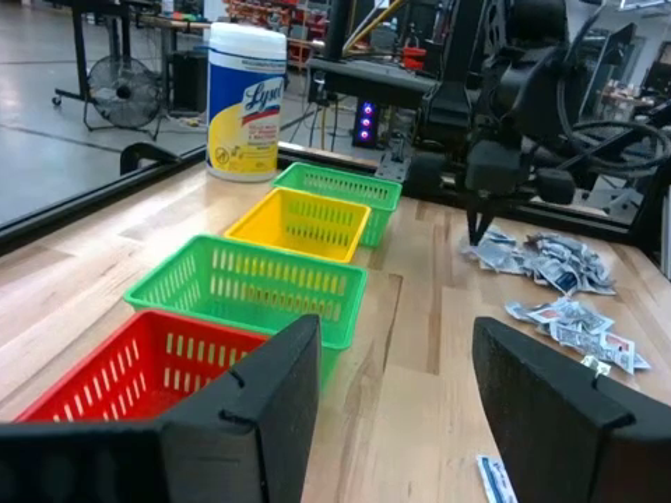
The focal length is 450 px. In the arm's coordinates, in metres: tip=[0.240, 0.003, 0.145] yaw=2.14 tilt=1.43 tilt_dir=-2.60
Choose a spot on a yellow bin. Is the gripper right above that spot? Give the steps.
Yellow bin: pixel (301, 222)
Going straight down, the gripper lands: below the picture
Gap right in the picture: about -0.052 m
Gap up in the picture: about 0.367 m
Picture right, in the arm's axes = (cos(yaw), sin(yaw)) = (cos(2.14), sin(2.14)) = (-0.539, 0.842)
Picture up, in the arm's axes = (-sin(yaw), cos(yaw)) = (-0.842, -0.539)
Move = gap right * picture right + gap up * picture up = -0.052 * (-0.539, 0.842) + 0.367 * (-0.842, -0.539) = (-0.281, -0.242) m
Target = tip + move = (0.240, 0.003) + (-0.281, -0.242) = (-0.041, -0.239) m
Length of the move = sqrt((-0.281)^2 + (-0.242)^2) = 0.371 m
Lined up (within 0.02 m)? 0.371 >= 0.02, so no
